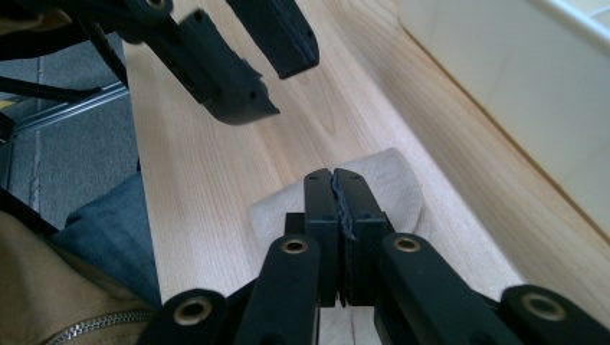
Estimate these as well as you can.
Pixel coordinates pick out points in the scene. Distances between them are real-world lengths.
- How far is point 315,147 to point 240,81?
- About 9.6 centimeters
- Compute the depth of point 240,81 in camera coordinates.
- About 10.7 centimeters
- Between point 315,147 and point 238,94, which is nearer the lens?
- Point 238,94
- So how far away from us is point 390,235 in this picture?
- About 6.3 centimeters
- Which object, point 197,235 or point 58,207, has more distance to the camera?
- Point 58,207
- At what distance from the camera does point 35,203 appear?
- About 105.3 centimeters
